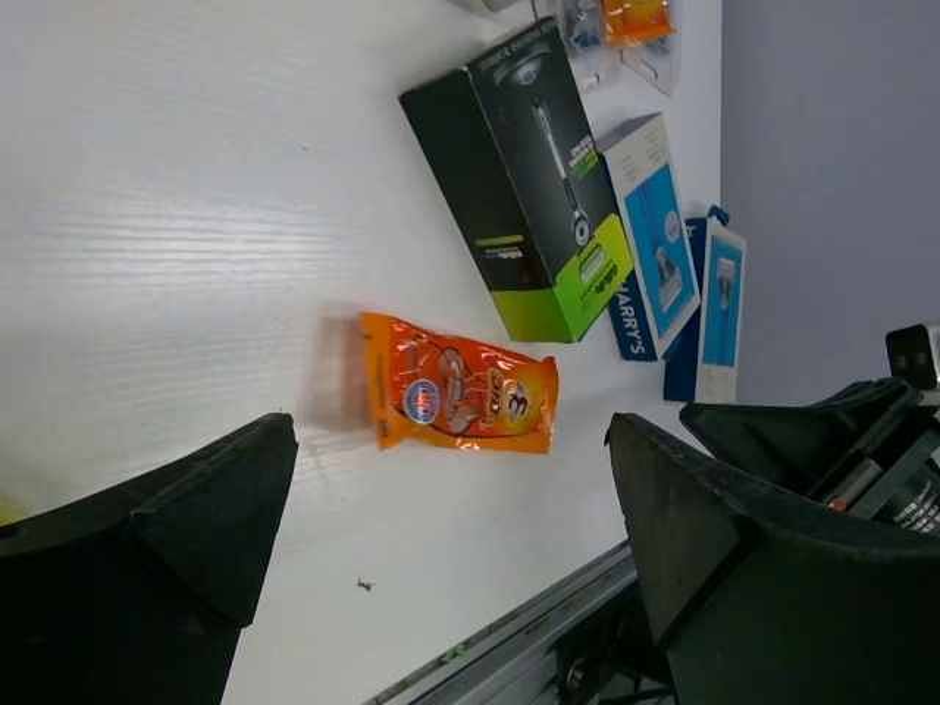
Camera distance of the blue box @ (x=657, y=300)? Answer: 50.0 cm
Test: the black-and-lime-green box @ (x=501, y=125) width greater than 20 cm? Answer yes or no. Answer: No
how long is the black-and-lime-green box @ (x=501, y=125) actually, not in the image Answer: 17.9 cm
